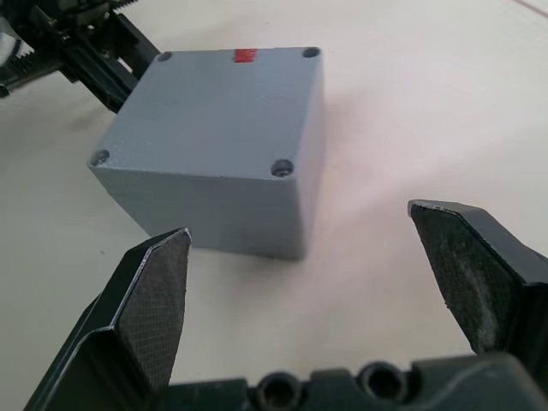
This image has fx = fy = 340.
(1) How far does the lid located at (227, 106) lie from the point of view of this shot?
A: 12.9 centimeters
B: 46.3 centimeters
C: 24.5 centimeters
Solution: A: 12.9 centimeters
(2) Depth ordering question: the grey box located at (218, 175) in front of pixel (345, 256) relative to the camera?
A: Yes
B: No
Solution: A: Yes
(3) Estimate how far from the lens pixel (161, 56) is.
A: 3.8 centimeters
B: 15.2 centimeters
C: 6.1 centimeters
D: 9.6 centimeters
Solution: B: 15.2 centimeters
(4) Please compare pixel (296, 94) and pixel (43, 72) and say which is nearer to the camera.
A: pixel (296, 94)
B: pixel (43, 72)
Solution: A: pixel (296, 94)
(5) what depth is pixel (370, 219) at
A: 14.9 centimeters
B: 53.2 centimeters
C: 28.1 centimeters
Solution: A: 14.9 centimeters
